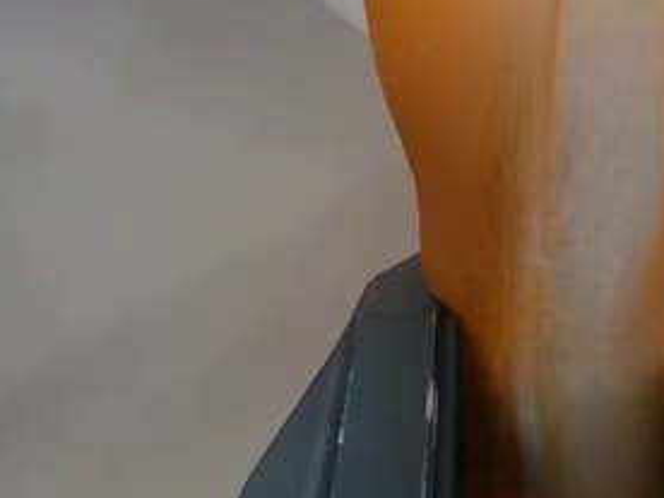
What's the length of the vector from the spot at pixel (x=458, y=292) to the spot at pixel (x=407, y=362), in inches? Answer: Straight line: 0.3 inches.
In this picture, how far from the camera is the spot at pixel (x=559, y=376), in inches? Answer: It's roughly 2.6 inches from the lens.
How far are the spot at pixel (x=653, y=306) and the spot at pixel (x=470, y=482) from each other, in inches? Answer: Straight line: 0.8 inches.
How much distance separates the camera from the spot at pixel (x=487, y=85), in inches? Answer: It's 2.6 inches away.
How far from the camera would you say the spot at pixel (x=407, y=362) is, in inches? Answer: Close to 2.7 inches.
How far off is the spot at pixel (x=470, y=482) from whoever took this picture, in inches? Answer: About 2.8 inches from the camera.
